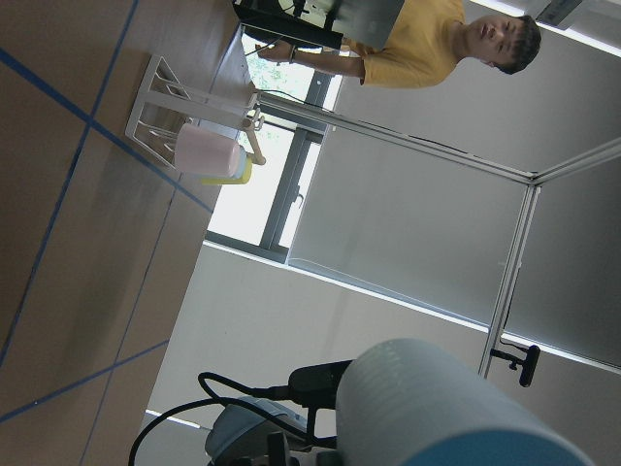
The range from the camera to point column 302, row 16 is 1.26 meters.
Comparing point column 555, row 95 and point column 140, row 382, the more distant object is point column 555, row 95.
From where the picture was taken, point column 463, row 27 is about 1.66 meters away.
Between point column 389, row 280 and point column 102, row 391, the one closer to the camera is point column 102, row 391.
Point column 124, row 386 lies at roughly 1.04 meters from the camera.
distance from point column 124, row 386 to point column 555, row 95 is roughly 2.66 meters
